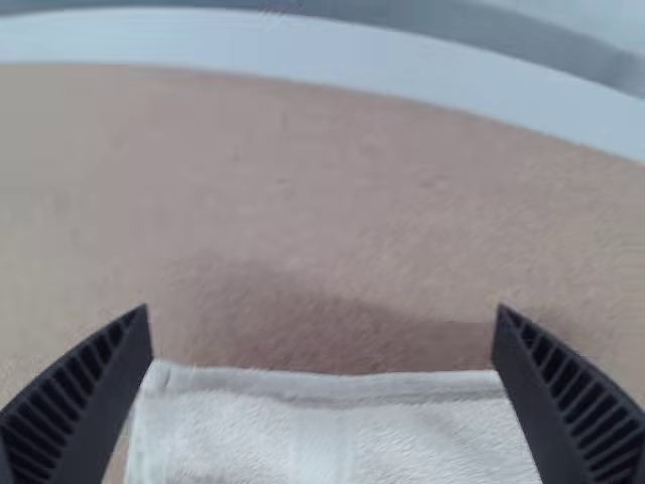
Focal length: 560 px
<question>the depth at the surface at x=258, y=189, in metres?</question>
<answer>0.29 m.</answer>
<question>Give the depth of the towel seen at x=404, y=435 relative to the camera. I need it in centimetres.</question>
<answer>25 cm.</answer>
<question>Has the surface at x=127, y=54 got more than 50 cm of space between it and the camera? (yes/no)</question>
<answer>No.</answer>
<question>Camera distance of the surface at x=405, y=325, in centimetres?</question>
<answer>27 cm.</answer>
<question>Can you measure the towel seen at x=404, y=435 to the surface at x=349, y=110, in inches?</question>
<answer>7 in.</answer>
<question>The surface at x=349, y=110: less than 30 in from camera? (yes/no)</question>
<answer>Yes.</answer>
